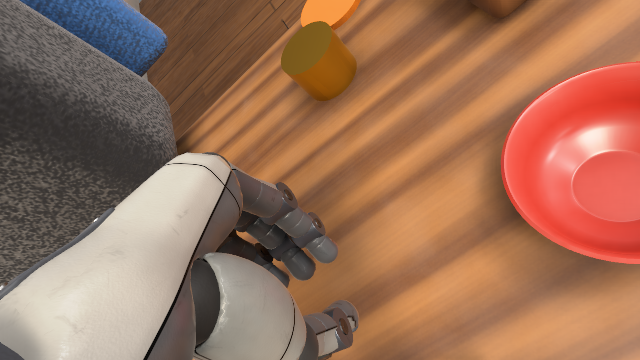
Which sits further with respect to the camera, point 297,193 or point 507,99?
point 297,193

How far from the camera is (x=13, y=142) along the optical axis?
13.65 inches

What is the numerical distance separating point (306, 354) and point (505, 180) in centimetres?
15.4

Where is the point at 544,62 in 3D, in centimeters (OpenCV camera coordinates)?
(17.0, -8.9, 27.6)

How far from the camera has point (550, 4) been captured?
291 mm

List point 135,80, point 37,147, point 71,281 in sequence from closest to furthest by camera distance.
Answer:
point 71,281, point 37,147, point 135,80

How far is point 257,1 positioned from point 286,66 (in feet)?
6.989

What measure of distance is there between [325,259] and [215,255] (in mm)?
101

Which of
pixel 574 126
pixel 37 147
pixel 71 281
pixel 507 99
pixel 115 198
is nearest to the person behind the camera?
pixel 71 281

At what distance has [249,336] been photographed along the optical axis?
97 millimetres

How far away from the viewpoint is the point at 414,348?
252 millimetres

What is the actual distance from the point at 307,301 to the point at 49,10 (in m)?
0.547

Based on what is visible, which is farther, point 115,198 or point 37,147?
point 115,198

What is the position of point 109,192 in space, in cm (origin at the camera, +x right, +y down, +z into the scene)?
(-24.5, 1.5, 42.6)

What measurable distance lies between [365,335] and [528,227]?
139 millimetres

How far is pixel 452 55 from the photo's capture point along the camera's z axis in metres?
0.326

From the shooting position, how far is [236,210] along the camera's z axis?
0.125 meters

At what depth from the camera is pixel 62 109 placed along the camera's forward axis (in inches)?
14.44

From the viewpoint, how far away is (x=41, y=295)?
0.223 ft

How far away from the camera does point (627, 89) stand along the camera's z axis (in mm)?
207

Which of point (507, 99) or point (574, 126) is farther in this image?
point (507, 99)

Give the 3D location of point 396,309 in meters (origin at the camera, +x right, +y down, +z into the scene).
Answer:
(0.056, 0.096, 0.270)

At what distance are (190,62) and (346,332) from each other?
2.610 meters
